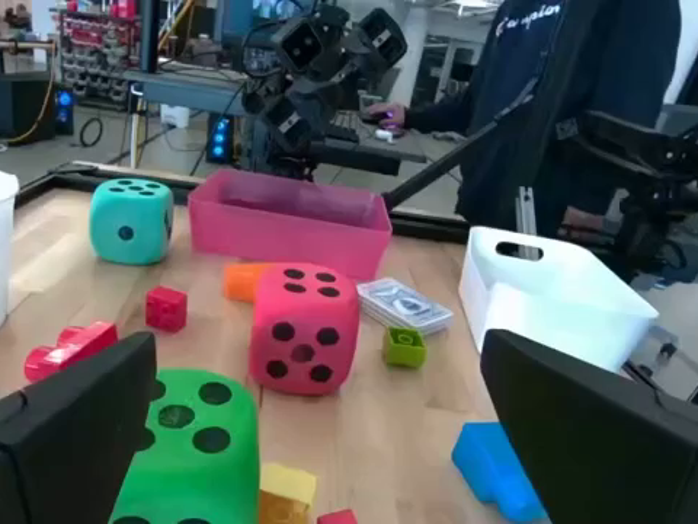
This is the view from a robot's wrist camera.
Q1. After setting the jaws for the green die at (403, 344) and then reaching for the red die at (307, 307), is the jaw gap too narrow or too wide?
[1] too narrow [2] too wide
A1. 1

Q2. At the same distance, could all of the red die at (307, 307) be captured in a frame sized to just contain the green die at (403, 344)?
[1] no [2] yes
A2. 1

